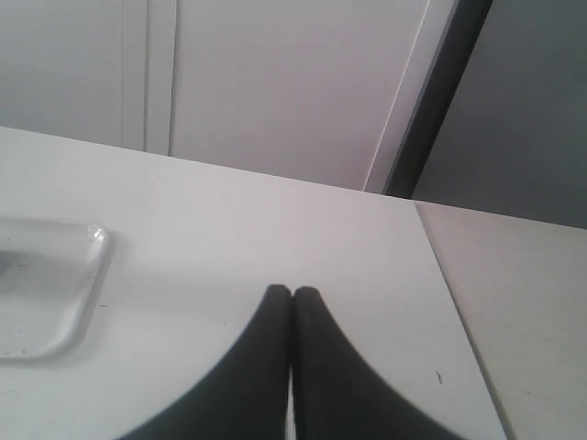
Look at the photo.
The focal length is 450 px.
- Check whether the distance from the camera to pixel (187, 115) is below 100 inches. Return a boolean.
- true
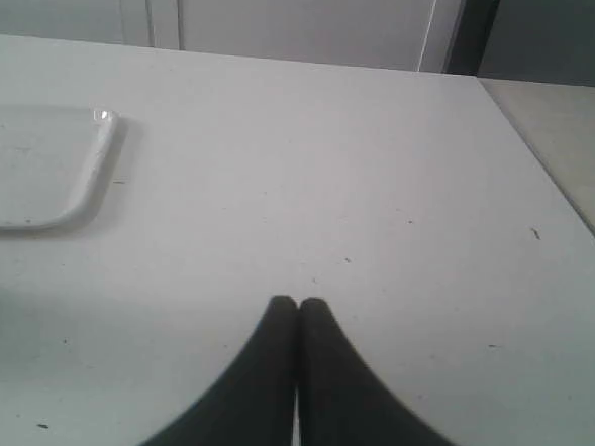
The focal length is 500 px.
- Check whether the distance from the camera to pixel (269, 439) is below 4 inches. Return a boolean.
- true
